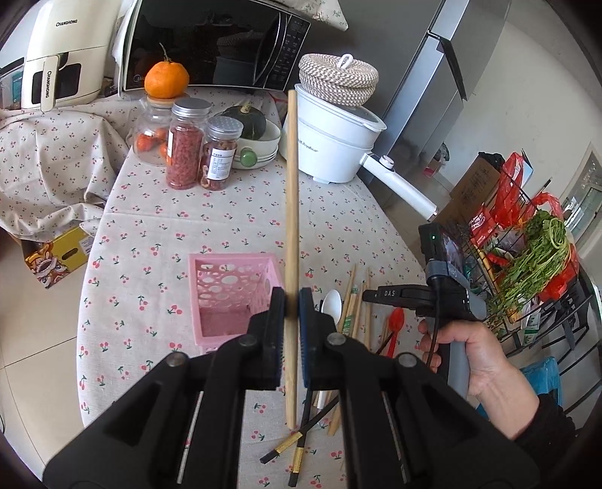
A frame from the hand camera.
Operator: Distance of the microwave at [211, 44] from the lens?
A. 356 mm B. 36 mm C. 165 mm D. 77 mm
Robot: A
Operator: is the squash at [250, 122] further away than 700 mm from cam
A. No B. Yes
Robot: A
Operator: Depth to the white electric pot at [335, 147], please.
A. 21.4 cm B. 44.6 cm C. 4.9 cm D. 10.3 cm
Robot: B
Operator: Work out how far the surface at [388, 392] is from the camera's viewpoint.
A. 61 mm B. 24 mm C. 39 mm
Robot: A
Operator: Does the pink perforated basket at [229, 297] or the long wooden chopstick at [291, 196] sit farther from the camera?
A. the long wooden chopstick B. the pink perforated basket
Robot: B
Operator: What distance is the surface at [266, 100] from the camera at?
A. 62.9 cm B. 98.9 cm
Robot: A
